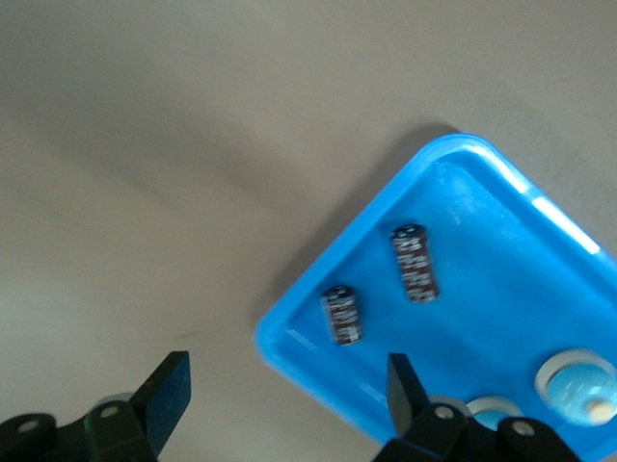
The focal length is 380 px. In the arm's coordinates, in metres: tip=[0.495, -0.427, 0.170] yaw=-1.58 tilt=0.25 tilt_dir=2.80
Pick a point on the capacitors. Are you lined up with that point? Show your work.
Capacitors: at (342, 316)
Where the gripper would land: (316, 240)
Gap right in the image ≈ 0.024 m
Gap up in the image ≈ -0.059 m
Image right, in the arm's axes = (cos(yaw), sin(yaw)) = (cos(-1.58), sin(-1.58)) = (-0.009, -1.000)
Image up, in the arm's axes = (-sin(yaw), cos(yaw)) = (1.000, -0.009)
Move = gap right × image right + gap up × image up = 0.024 × (-0.009, -1.000) + (-0.059) × (1.000, -0.009) = (-0.059, -0.023) m
Target = tip + move = (0.495, -0.427) + (-0.059, -0.023) = (0.436, -0.450) m
Distance to move = √((-0.059)² + (-0.023)²) = 0.063 m
Lined up (within 0.02 m)? 0.063 ≥ 0.02, so no
